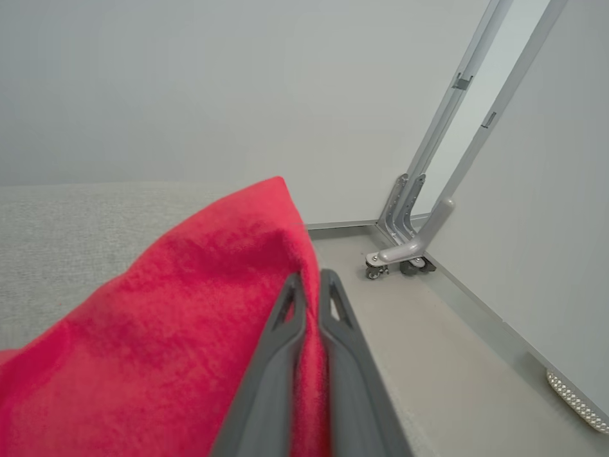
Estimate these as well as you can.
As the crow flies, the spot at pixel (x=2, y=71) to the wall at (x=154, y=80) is 0.195 m.
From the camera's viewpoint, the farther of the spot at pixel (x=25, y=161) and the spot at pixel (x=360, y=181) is the spot at pixel (x=360, y=181).
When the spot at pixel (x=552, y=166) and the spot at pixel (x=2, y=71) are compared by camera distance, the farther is the spot at pixel (x=552, y=166).
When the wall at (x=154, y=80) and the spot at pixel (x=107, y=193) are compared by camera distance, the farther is the wall at (x=154, y=80).
